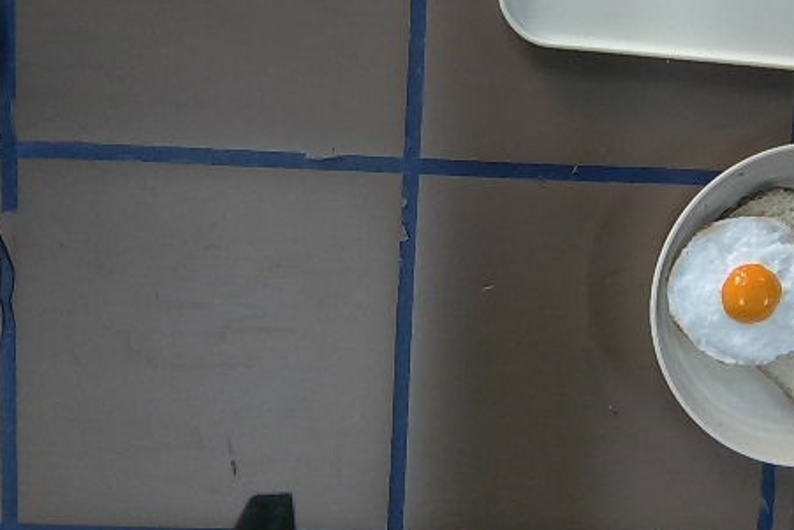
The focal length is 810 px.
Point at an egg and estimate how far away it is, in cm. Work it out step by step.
Position in the image: (743, 275)
Endpoints: (742, 217), (742, 363)
Size in pixels = 363 − 217 = 146 px
Actual size ≈ 8.9 cm
Depth = focal length × actual size / size in pixels = 810 × 8.9 / 146 = 49.4 cm
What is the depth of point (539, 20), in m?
0.495
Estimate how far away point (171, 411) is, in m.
0.510
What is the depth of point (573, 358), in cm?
51.7
